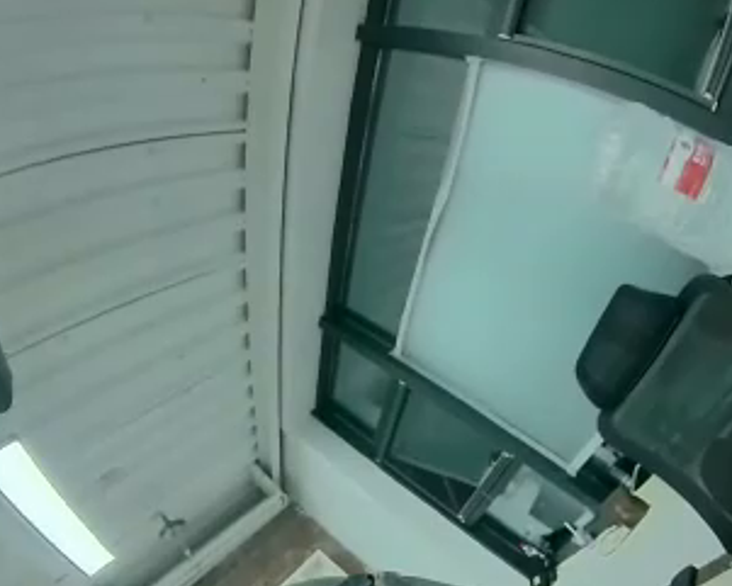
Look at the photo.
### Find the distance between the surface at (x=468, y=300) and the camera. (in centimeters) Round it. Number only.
187

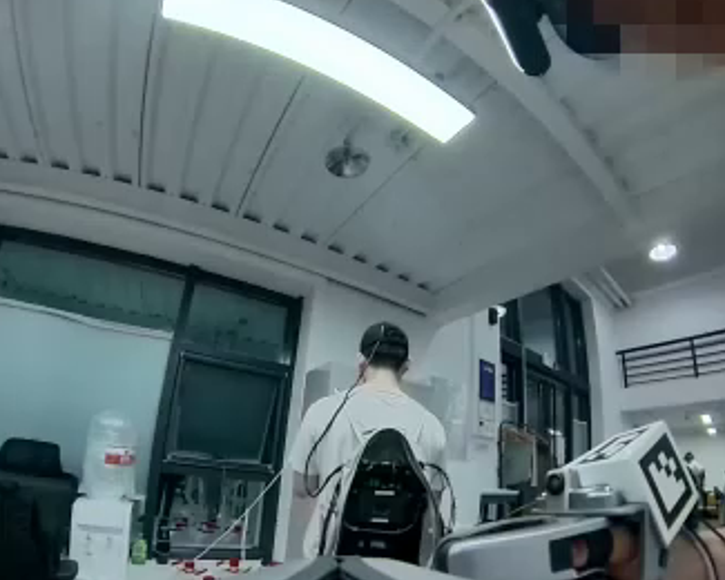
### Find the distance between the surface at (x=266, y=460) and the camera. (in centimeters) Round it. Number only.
231

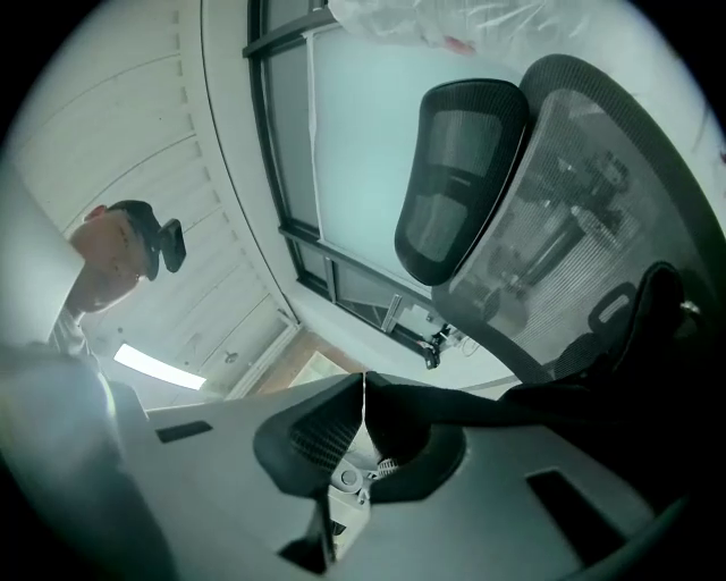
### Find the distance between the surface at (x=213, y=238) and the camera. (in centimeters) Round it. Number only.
140

